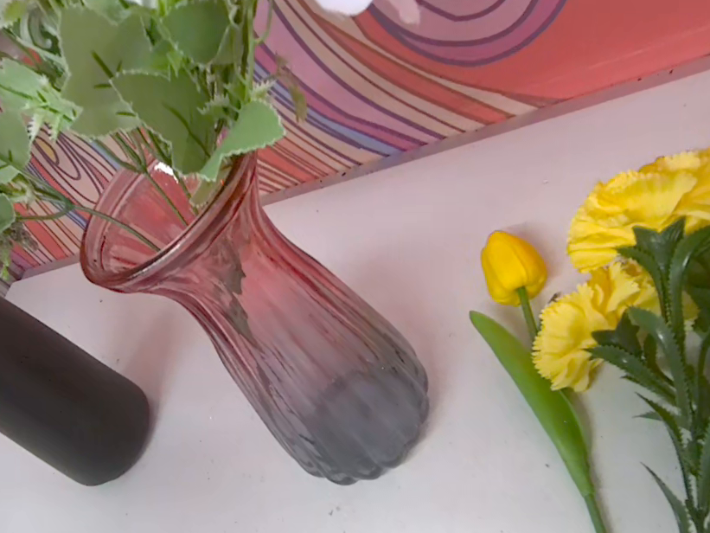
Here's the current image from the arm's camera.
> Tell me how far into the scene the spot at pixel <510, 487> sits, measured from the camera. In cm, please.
roughly 33.3 centimeters
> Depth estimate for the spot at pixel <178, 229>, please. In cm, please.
roughly 29.5 centimeters
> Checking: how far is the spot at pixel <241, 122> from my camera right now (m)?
roughly 0.208 meters
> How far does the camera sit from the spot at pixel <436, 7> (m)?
roughly 0.500 meters
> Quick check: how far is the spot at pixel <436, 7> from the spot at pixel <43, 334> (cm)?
roughly 39.0 centimeters
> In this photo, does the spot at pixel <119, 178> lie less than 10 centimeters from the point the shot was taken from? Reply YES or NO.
NO
